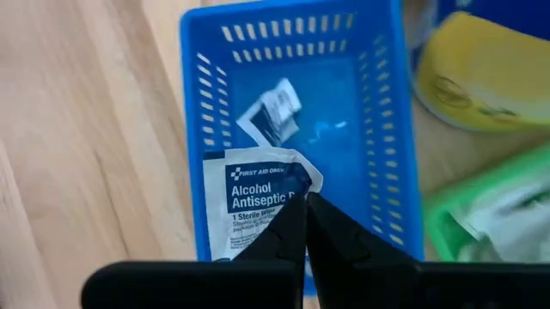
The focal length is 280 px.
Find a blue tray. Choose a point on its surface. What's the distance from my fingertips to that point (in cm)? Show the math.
Where the fingertips would meet: at (303, 203), depth ≈ 10.9 cm
Blue tray: at (378, 163), depth ≈ 16.5 cm
Forward = object depth − fingertip depth = 16.5 − 10.9 = 5.6 cm
Right of the fingertips ≈ 5.0 cm
Down from the fingertips ≈ -1.4 cm
Straight-line distance = √(forward² + right² + down²) = √(5.6² + 5.0² + (-1.4)²) = 7.6 cm
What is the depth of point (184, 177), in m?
0.199
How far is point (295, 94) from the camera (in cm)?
17.7
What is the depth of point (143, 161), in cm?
20.1
